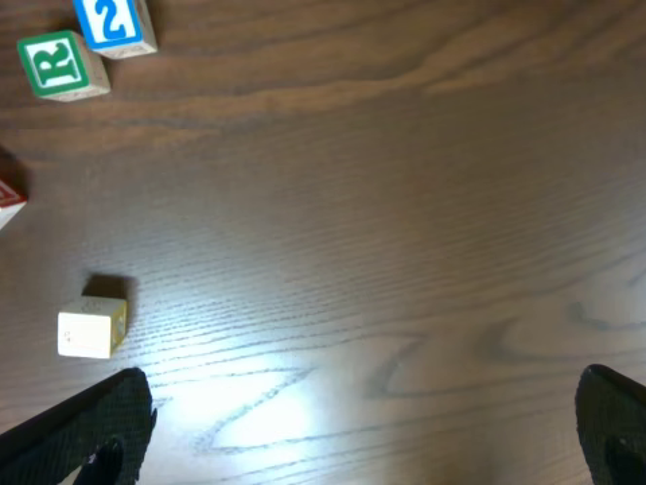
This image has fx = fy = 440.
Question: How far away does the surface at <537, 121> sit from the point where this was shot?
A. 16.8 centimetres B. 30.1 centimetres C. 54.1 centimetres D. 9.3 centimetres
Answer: B

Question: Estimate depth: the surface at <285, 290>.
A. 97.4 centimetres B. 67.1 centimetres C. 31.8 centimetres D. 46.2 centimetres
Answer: C

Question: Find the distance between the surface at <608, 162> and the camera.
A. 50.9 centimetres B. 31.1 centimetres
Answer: B

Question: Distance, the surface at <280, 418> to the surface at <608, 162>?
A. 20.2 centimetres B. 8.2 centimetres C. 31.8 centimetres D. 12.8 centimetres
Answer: C

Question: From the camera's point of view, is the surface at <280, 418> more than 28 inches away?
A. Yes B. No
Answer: B

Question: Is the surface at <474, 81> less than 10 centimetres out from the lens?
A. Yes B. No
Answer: B

